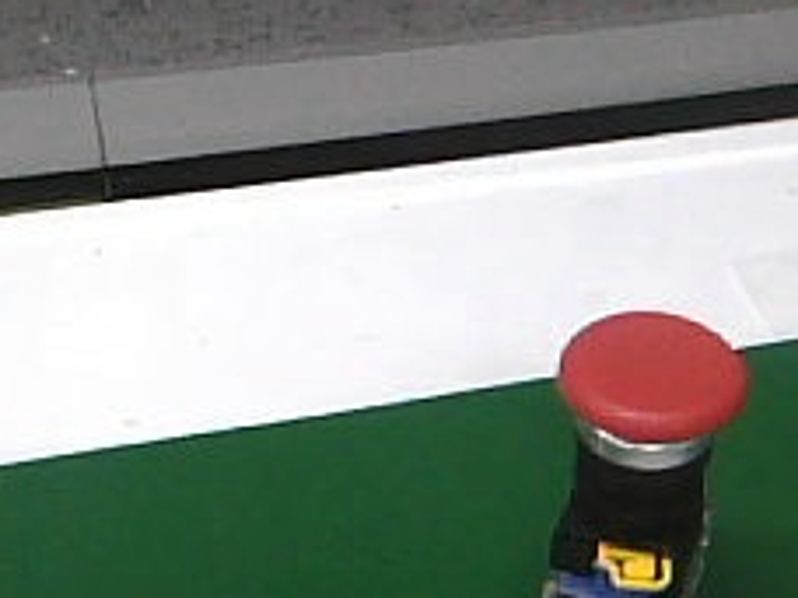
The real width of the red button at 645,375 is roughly 4 cm.
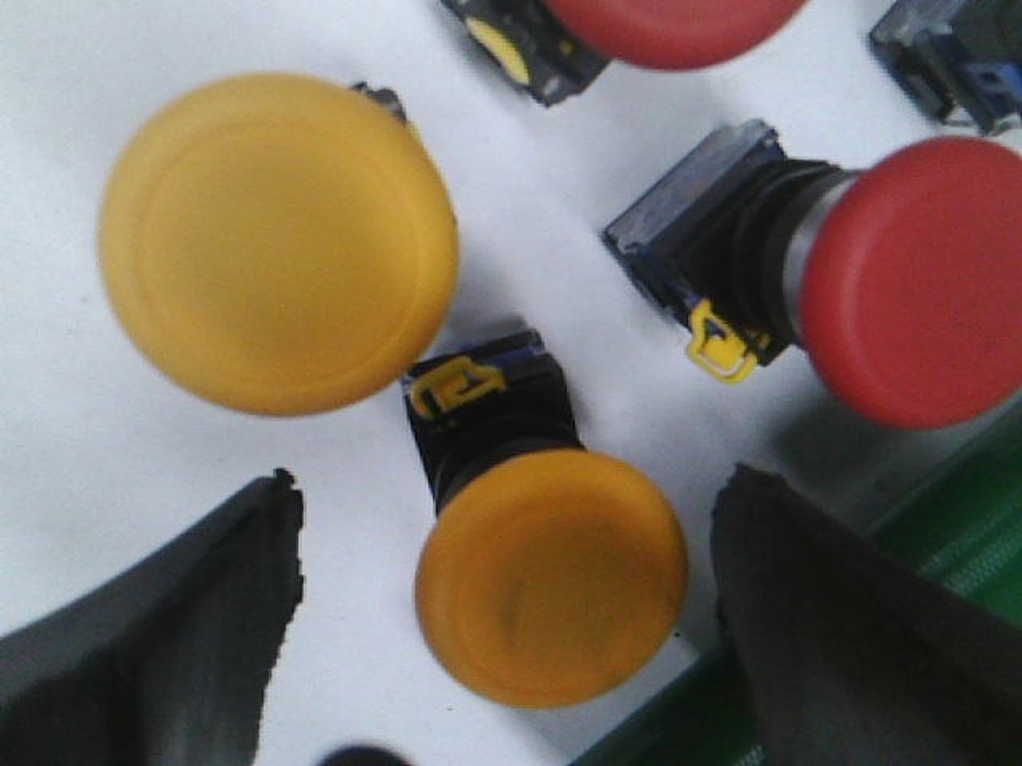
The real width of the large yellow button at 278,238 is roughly 4 cm.
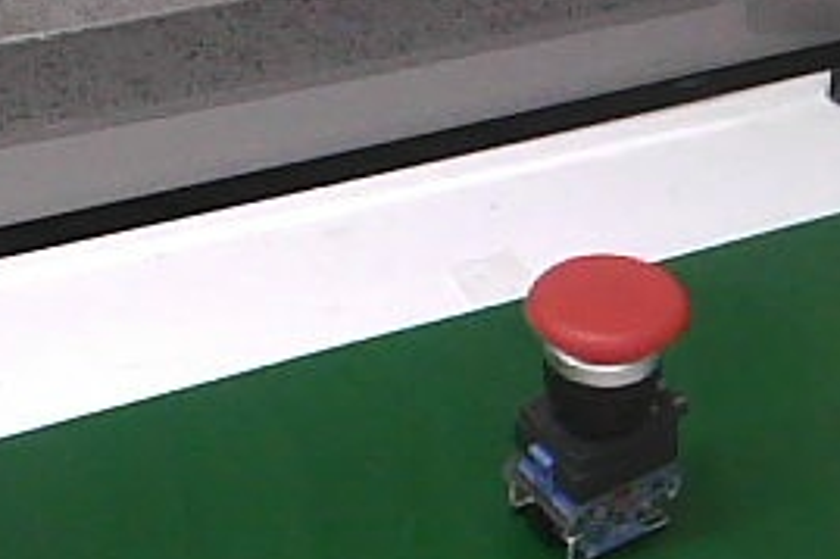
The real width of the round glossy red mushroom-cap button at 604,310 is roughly 4 cm.
